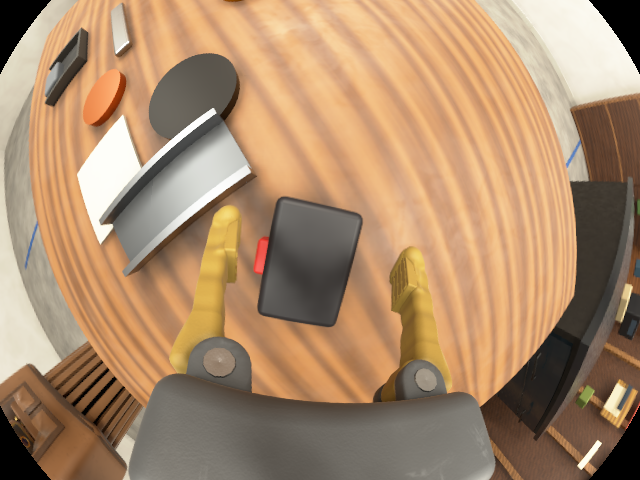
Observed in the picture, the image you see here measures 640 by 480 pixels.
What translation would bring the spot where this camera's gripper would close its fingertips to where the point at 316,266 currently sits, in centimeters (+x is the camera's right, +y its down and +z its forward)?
(-0.4, 1.5, 1.1)

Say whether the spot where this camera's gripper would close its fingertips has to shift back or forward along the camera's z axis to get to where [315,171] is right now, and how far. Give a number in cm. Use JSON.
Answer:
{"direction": "forward", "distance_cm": 5.0}

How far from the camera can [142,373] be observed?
201mm

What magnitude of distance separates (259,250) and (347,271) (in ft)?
0.206

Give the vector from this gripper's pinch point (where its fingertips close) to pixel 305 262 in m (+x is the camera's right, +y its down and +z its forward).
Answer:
(-0.011, 0.012, 0.010)

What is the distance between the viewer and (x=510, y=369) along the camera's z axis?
0.899 ft

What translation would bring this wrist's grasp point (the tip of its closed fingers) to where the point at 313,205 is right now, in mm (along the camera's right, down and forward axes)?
(-5, -26, 6)

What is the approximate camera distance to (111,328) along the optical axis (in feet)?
0.613

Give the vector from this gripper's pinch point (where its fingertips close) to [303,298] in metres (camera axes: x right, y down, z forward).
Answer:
(-0.013, 0.038, 0.014)

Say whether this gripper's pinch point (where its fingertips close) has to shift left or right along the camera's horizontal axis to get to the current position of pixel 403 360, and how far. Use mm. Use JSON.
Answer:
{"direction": "right", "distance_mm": 34}

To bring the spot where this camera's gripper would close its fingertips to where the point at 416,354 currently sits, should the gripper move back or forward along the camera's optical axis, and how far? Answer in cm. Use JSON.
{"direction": "back", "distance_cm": 6.5}

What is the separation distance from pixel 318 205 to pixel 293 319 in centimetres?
8.4

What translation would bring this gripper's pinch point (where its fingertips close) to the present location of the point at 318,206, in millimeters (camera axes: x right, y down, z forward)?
(-2, -25, 7)

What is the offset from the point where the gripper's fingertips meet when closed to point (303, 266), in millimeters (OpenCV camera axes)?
(-12, 15, 10)

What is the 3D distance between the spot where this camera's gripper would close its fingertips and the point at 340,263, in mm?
22

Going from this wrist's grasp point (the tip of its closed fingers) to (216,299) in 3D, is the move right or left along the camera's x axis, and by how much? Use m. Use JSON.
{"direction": "left", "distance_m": 0.038}

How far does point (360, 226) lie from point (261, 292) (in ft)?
0.274

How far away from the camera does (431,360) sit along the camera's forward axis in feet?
0.216

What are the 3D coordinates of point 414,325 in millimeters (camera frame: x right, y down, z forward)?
(42, 38, 85)

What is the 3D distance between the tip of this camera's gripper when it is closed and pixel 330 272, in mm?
24
